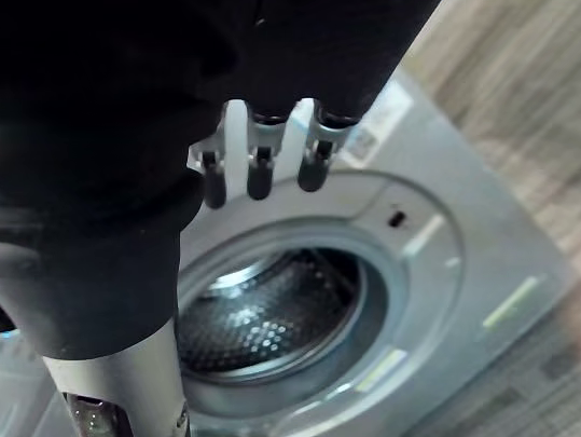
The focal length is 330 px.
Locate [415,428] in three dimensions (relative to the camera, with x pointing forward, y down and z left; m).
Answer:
(0.691, 0.446, -0.263)

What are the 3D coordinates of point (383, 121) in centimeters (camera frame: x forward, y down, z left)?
(28.1, -8.0, -7.6)

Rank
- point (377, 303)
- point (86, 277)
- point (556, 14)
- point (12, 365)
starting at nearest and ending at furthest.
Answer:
point (86, 277) → point (12, 365) → point (377, 303) → point (556, 14)

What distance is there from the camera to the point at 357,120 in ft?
0.375

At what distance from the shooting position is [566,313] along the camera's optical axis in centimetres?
57.1

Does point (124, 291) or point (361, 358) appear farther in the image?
point (361, 358)

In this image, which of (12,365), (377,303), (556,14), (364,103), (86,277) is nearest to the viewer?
(86,277)

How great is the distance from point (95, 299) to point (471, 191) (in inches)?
14.83

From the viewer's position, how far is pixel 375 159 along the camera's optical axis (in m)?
0.299

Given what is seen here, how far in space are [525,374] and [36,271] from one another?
0.744 metres

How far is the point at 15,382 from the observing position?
26.6 centimetres

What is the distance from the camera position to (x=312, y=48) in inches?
2.90

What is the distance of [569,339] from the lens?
1.825ft

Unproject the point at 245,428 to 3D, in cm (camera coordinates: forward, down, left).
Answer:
(47.7, 32.0, 6.9)

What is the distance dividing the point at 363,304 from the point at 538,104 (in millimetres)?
591

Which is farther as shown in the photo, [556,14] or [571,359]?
[556,14]

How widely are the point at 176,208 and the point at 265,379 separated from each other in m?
0.504

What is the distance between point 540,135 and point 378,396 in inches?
23.58

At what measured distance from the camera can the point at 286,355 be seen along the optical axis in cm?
50.1

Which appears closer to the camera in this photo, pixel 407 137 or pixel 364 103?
pixel 364 103

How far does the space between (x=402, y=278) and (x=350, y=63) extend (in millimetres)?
366

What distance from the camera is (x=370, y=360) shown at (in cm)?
50.4

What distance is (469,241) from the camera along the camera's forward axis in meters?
0.405
